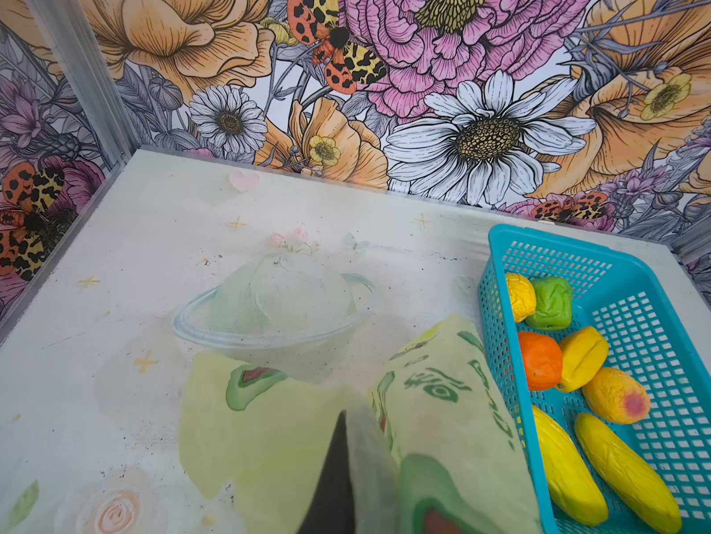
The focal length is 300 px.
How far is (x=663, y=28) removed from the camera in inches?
15.01

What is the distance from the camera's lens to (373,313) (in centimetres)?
44.4

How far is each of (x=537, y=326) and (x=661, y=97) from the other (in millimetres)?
378

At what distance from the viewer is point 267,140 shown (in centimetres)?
54.1

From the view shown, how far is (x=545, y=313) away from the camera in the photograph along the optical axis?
1.444 ft

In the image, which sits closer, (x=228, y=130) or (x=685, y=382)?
(x=685, y=382)

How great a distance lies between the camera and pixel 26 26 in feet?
1.173

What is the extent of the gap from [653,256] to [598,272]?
0.304 m

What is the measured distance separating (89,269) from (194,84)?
299 mm

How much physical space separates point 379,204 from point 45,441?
0.519 meters

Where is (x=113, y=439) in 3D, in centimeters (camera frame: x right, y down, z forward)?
(-24.9, 16.5, 31.5)

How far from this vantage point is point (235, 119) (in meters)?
0.513

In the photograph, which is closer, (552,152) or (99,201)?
(99,201)

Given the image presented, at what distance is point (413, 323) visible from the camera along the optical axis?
448 millimetres

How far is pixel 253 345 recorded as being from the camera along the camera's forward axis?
15.28 inches

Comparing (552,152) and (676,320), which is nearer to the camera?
(676,320)

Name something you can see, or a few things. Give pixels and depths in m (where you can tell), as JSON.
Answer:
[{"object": "turquoise basket", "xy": [702, 415], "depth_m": 0.354}, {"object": "plastic bag", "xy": [448, 415]}]

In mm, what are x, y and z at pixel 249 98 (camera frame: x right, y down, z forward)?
(-174, -258, 482)
